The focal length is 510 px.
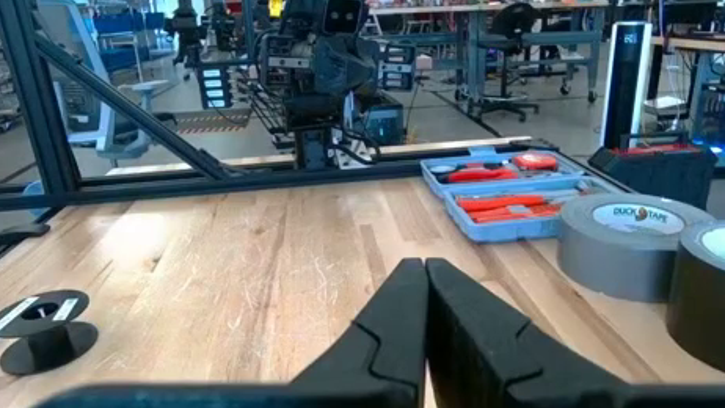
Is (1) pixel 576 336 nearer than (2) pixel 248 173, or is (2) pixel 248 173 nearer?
(1) pixel 576 336

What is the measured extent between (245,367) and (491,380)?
343mm

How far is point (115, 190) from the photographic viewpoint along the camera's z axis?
0.737 meters

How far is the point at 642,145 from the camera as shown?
233.8 cm

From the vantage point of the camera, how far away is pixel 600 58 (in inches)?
195.76

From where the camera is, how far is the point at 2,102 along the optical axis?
12.510 feet

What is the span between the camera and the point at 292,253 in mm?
546

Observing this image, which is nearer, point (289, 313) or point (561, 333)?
point (561, 333)

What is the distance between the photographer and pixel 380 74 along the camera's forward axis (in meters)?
0.628

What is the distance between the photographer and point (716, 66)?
10.256 ft

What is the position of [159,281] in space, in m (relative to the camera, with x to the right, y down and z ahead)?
(-0.201, 0.077, 0.505)

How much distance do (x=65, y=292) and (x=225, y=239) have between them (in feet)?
0.639

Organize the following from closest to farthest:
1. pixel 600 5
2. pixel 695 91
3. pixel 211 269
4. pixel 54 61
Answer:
pixel 211 269
pixel 54 61
pixel 695 91
pixel 600 5

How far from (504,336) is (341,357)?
0.023 metres

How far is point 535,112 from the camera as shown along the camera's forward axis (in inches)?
179.49

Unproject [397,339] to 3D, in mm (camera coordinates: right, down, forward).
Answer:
(5, 18, 68)

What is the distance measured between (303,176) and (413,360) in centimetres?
69.7

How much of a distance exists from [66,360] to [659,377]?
17.11 inches

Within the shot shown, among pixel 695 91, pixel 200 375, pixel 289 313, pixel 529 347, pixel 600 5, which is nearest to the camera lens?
pixel 529 347

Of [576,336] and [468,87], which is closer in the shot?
[576,336]

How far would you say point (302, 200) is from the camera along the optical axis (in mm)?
696

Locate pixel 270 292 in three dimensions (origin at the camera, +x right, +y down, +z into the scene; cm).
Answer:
(-8.5, 8.2, 47.3)

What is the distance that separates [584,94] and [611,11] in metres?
0.812
